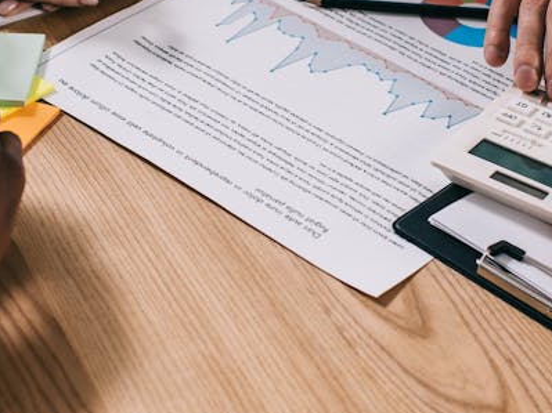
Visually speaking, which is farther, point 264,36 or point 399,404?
point 264,36

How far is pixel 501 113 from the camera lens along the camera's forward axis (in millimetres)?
812

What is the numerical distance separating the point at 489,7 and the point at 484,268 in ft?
1.09

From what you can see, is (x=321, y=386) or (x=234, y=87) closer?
(x=321, y=386)

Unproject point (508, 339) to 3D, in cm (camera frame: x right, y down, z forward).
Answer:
(15, 8, 69)

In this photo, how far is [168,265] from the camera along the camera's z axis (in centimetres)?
73

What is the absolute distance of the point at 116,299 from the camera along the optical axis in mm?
705

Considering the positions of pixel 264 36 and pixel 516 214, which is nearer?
pixel 516 214

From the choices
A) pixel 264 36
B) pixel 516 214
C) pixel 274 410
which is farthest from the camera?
pixel 264 36

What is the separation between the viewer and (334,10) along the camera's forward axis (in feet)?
3.10

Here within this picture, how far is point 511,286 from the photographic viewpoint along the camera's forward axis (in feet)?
2.33

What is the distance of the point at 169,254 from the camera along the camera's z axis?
736mm

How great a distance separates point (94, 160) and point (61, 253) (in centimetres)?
10

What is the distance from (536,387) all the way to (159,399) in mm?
227

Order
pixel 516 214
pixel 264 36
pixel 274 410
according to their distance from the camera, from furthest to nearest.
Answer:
pixel 264 36
pixel 516 214
pixel 274 410

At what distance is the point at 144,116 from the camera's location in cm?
84

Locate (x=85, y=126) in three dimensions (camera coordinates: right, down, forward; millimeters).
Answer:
(-146, -62, 837)

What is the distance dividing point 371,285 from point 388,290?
0.04 feet

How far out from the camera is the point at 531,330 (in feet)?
2.28

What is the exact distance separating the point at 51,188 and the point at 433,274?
0.28 meters

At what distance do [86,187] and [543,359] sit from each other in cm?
34

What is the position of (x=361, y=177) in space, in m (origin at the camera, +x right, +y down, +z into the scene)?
(0.06, -0.02, 0.79)

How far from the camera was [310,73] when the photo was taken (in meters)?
0.88
